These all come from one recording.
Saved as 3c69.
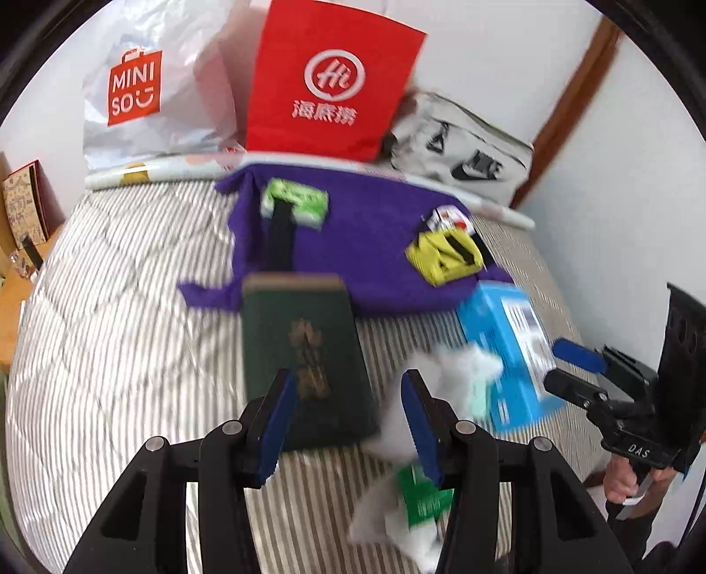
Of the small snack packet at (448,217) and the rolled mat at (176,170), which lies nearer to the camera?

The rolled mat, it seems.

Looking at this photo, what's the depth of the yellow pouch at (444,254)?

33.6cm, roughly.

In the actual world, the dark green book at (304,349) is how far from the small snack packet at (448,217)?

That's roughly 33.3cm.

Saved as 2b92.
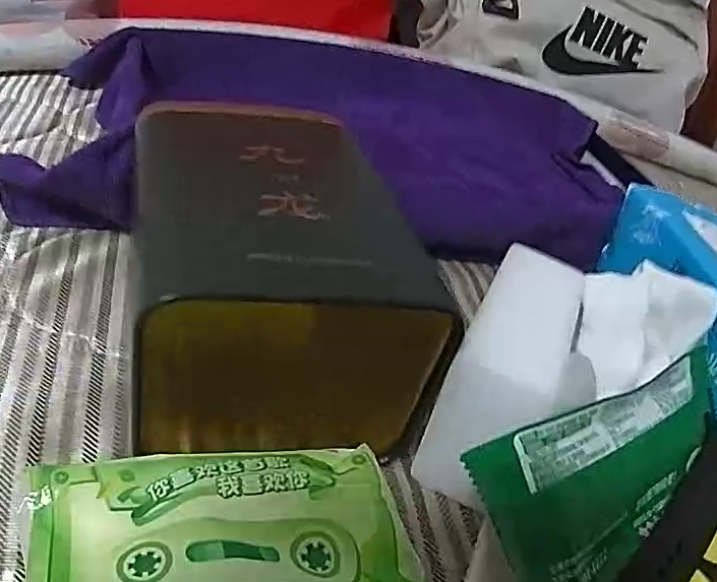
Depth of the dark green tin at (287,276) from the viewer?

14.1cm from the camera.

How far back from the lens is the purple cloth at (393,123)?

That's 40.7cm.

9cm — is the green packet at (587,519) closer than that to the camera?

no

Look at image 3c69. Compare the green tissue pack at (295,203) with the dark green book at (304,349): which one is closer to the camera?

The dark green book is nearer.

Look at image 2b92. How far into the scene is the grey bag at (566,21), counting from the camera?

Approximately 51.4cm.

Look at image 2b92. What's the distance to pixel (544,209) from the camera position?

Approximately 29.6cm.

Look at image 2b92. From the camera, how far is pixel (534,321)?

About 17.9cm.

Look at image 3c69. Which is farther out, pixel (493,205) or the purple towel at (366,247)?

It would be pixel (493,205).

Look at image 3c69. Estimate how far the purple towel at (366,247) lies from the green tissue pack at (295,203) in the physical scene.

Just about 9.9cm.

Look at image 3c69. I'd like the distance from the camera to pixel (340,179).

I'd say 34.5cm.

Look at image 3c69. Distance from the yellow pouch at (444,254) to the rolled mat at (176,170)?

I get 37.9cm.

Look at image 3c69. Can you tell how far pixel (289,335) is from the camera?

About 16.7cm.

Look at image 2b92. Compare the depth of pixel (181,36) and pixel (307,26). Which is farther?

Farther: pixel (307,26)

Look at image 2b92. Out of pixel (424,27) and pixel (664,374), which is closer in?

Going with pixel (664,374).

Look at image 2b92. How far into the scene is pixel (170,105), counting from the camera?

Close to 21.3cm.

